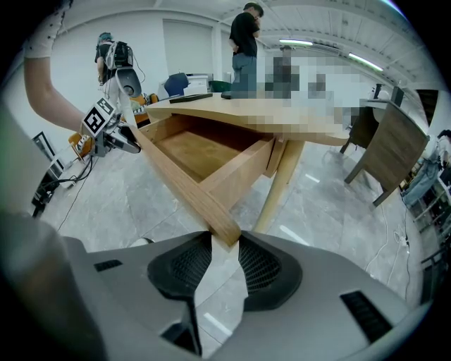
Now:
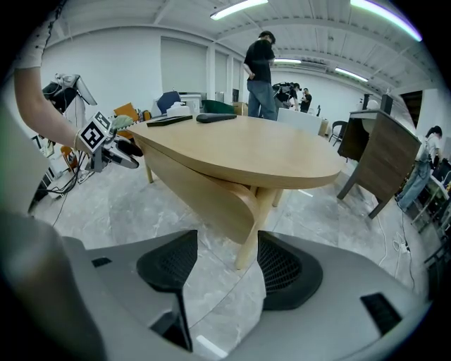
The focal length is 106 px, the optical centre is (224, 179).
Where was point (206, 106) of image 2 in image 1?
[213, 87]
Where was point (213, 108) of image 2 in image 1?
[220, 89]
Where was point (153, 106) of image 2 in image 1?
[160, 89]
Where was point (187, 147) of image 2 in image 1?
[233, 112]
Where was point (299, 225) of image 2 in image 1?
[308, 201]
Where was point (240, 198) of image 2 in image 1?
moved
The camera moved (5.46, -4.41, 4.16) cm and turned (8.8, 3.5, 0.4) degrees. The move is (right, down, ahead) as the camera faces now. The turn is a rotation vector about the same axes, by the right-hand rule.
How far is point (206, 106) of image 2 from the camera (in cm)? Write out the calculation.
Match in image 1: (213, 87)
Lens distortion: too large to triangulate
Depth by eye: about 282.3 cm
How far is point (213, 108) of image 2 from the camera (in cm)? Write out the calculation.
Match in image 1: (220, 89)
Lens distortion: too large to triangulate
Depth by eye: about 277.2 cm
